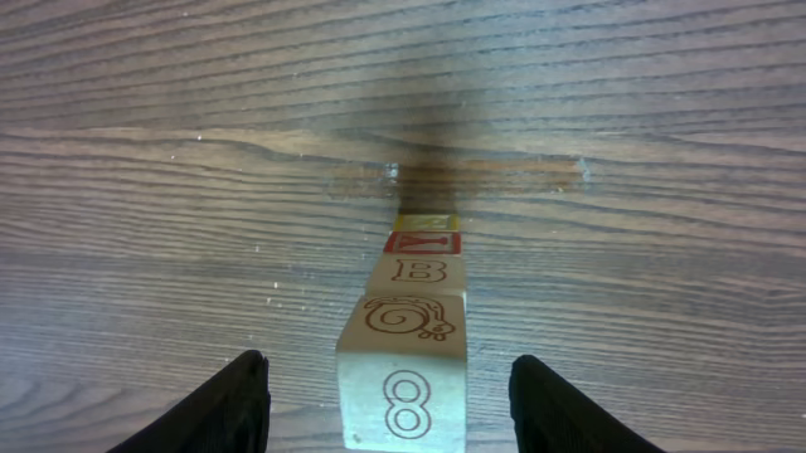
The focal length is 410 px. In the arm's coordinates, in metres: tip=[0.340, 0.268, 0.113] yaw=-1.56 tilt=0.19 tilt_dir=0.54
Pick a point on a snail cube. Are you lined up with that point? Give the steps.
Snail cube: pixel (401, 347)
Going straight down, the gripper lands at: (398, 374)
Error right in the picture ≈ 0.001 m
Error up in the picture ≈ 0.008 m
Picture right, in the arm's axes = (cos(yaw), sin(yaw)) = (cos(-1.56), sin(-1.56)) = (0.011, -1.000)
Picture up, in the arm's axes = (-sin(yaw), cos(yaw)) = (1.000, 0.011)
Move = error right · picture right + error up · picture up = 0.001 · (0.011, -1.000) + 0.008 · (1.000, 0.011) = (0.008, -0.001) m
Goal = tip + move = (0.340, 0.268) + (0.008, -0.001) = (0.348, 0.267) m
Distance to move = √(0.008² + (-0.001)²) = 0.008 m
Lined up (within 0.02 m)? 0.008 < 0.02, so yes
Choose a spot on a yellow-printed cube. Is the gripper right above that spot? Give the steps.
Yellow-printed cube: pixel (412, 222)
Going straight down, the gripper lands at: (398, 374)
Error right in the picture ≈ -0.004 m
Error up in the picture ≈ 0.009 m
Picture right, in the arm's axes = (cos(yaw), sin(yaw)) = (cos(-1.56), sin(-1.56)) = (0.011, -1.000)
Picture up, in the arm's axes = (-sin(yaw), cos(yaw)) = (1.000, 0.011)
Move = error right · picture right + error up · picture up = -0.004 · (0.011, -1.000) + 0.009 · (1.000, 0.011) = (0.009, 0.004) m
Goal = tip + move = (0.340, 0.268) + (0.009, 0.004) = (0.349, 0.272) m
Distance to move = √(0.009² + 0.004²) = 0.010 m
Lined up (within 0.02 m)? 0.010 < 0.02, so yes
